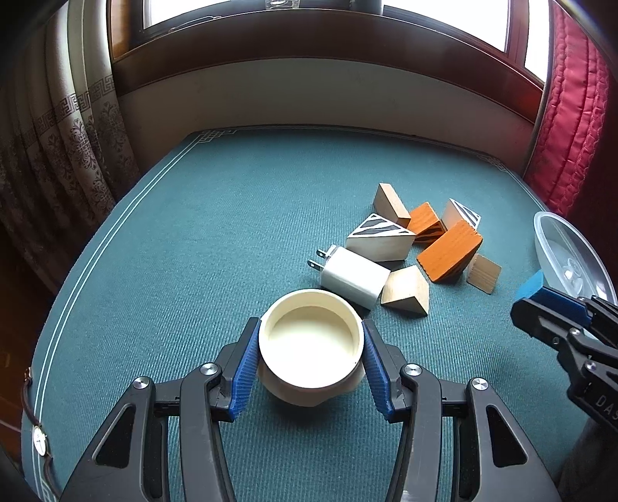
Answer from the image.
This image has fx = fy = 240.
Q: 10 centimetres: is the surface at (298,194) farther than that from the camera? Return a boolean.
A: True
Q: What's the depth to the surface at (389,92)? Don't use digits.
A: Thirty-eight centimetres
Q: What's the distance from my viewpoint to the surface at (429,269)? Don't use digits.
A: Nineteen centimetres
